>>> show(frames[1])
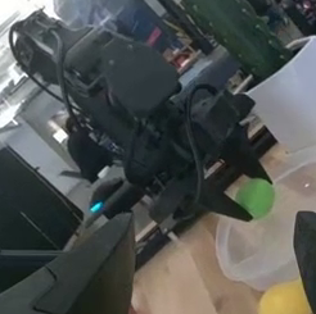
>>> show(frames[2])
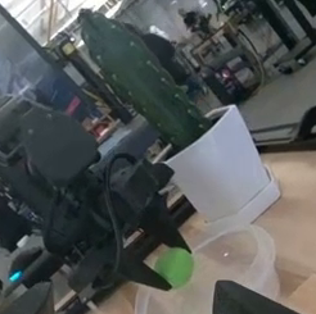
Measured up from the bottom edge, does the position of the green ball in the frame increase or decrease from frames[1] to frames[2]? Decrease
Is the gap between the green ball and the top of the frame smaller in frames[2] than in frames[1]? No
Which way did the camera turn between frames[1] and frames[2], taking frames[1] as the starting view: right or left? Right
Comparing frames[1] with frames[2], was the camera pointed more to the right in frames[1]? No
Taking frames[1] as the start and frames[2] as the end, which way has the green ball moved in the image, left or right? Left
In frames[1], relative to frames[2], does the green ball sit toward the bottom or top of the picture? Top
